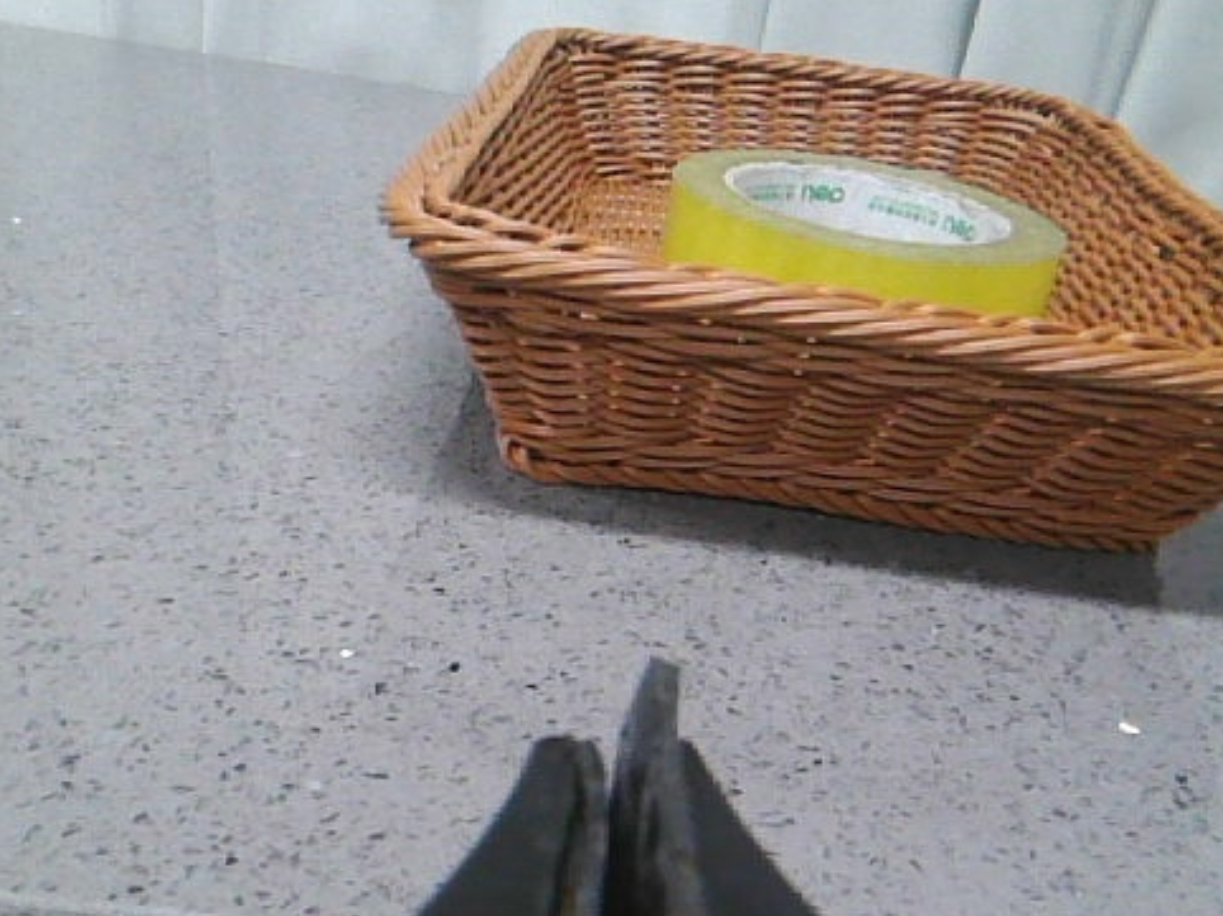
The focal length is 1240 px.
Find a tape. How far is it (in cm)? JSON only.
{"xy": [914, 219], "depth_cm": 38.4}
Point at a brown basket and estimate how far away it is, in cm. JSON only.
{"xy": [1186, 366], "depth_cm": 26.1}
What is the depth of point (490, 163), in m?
0.365
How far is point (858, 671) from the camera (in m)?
0.261
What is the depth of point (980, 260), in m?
0.312
